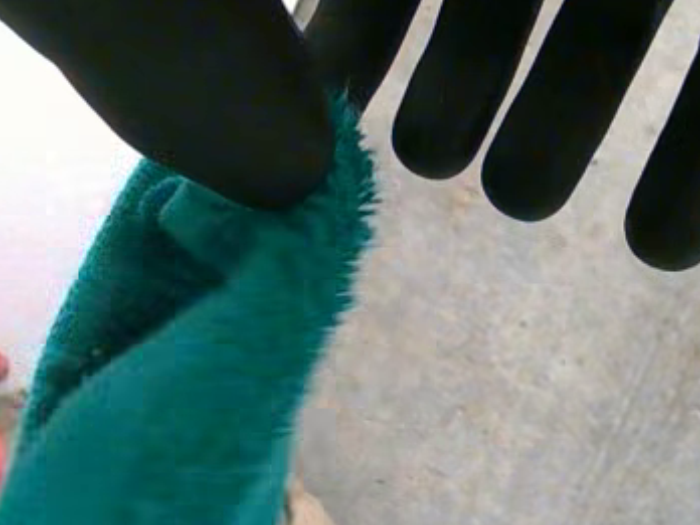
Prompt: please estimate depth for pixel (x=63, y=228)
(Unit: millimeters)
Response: 781 millimeters.

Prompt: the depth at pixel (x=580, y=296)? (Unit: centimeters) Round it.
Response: 74 centimeters.

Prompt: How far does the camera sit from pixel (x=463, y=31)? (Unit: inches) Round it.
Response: 5 inches.

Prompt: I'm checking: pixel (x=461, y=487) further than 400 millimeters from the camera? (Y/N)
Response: Y.

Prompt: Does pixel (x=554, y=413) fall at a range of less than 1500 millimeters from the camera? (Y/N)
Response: Y.

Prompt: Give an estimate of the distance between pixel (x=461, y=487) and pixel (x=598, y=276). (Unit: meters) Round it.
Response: 0.25 meters.

